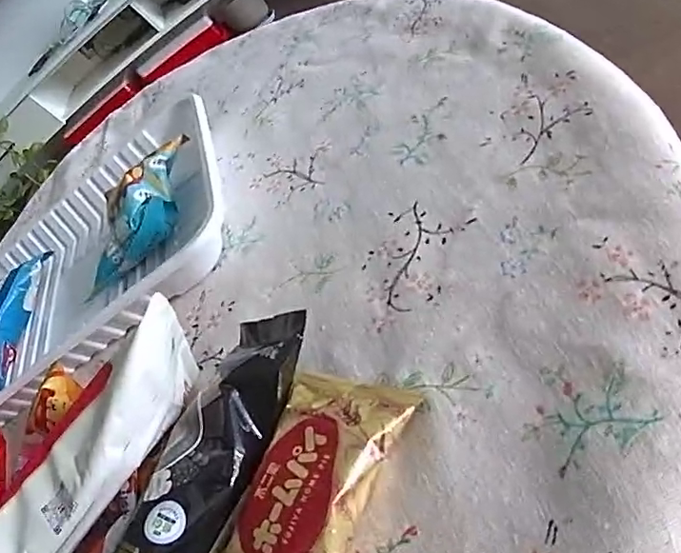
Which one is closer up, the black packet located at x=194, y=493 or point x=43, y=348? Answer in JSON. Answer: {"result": "black packet located at x=194, y=493"}
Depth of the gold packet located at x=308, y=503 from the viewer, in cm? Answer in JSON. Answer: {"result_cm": 16.2}
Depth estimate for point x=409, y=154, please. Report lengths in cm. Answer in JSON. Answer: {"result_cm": 27.4}
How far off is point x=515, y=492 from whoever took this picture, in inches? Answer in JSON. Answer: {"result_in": 5.9}
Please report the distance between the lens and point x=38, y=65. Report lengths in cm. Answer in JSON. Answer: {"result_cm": 187.1}
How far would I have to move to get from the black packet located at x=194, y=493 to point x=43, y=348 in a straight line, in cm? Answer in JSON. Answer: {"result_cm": 23.3}
